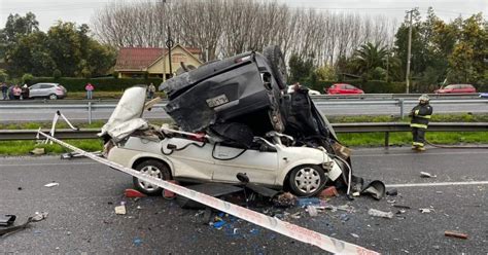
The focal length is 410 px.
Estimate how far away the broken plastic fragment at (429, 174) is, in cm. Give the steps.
Endpoints: (420, 174), (436, 175)
Real span ~ 26.6 cm
Apparent span = sqrt((436 - 420)**2 + (175 - 174)**2) = 16 px
Distance = focal length * real span / apparent span = 410 * 26.6 / 16 = 681.6 cm
